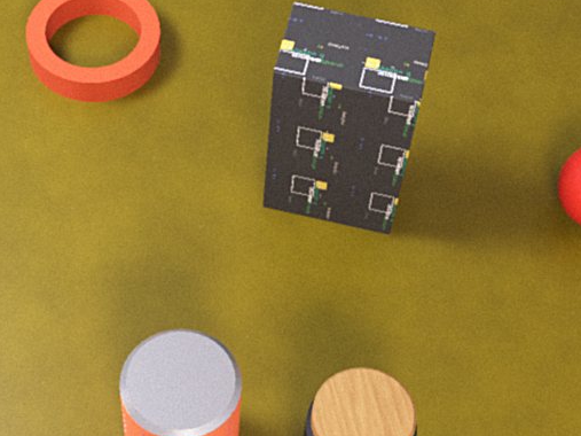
how far between the box at pixel (344, 116) and the can at pixel (181, 413)
A) 23.4 cm B) 13.0 cm
Answer: A
What's the distance to the can at pixel (181, 413) from the camera position?
A) 132.2 cm B) 79.4 cm
Answer: B
Give me the range from the camera to the box at pixel (344, 116).
A) 28.2 cm B) 159.7 cm C) 89.6 cm D) 50.3 cm
Answer: C
What distance is the point at (78, 82) from the camera at?
A) 65.2 cm B) 258.6 cm C) 103.2 cm D) 163.4 cm
Answer: C
Compare the depth of the point at (306, 212) and the point at (220, 425). Which is farther?
A) the point at (306, 212) B) the point at (220, 425)
Answer: A
How far is it from the point at (60, 59) over to the point at (220, 425)?
A) 79.6 cm B) 37.6 cm
Answer: B
Estimate, in the real 3D scene, the distance from the point at (290, 134) to the point at (293, 160).
A) 1.7 cm B) 2.9 cm C) 4.9 cm D) 1.0 cm
Answer: B
What is the distance between the camera and the point at (60, 59)?
A) 63.6 cm B) 38.8 cm C) 104.3 cm
Answer: C
